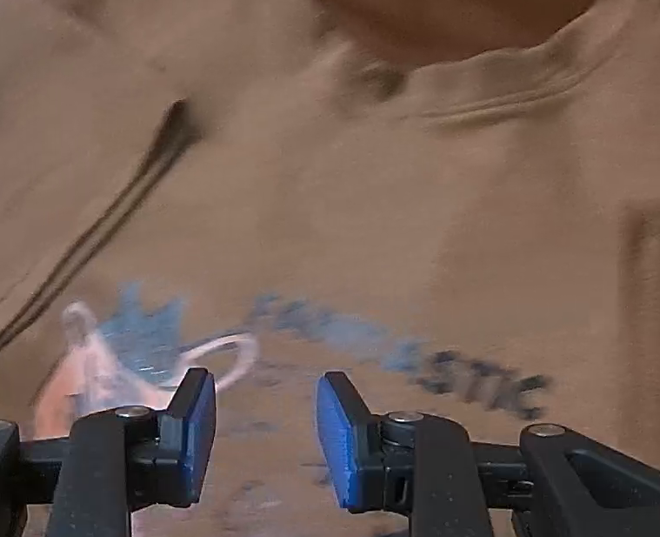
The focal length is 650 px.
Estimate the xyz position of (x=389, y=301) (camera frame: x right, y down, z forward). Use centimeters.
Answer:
(2.2, 1.2, 23.8)

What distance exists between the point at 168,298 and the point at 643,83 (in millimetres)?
217

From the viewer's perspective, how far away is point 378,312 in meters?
0.238

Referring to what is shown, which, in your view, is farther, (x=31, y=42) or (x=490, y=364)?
(x=31, y=42)

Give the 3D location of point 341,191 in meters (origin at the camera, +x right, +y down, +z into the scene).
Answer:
(0.005, -0.030, 0.257)

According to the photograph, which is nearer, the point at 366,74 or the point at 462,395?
the point at 462,395

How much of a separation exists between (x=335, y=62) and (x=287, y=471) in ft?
0.559

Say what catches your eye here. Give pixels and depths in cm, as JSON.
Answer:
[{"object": "brown T-shirt", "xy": [458, 182], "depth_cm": 24.3}]

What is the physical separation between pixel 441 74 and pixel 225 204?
106mm

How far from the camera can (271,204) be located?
10.43 inches

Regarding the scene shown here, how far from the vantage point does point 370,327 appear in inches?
9.35

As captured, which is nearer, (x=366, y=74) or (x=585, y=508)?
(x=585, y=508)

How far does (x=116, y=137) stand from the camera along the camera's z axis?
11.74 inches

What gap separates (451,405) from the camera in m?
0.220

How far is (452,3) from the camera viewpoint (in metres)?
0.266

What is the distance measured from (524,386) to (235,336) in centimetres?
11.3

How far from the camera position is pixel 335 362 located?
238mm

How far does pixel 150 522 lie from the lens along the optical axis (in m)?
0.239
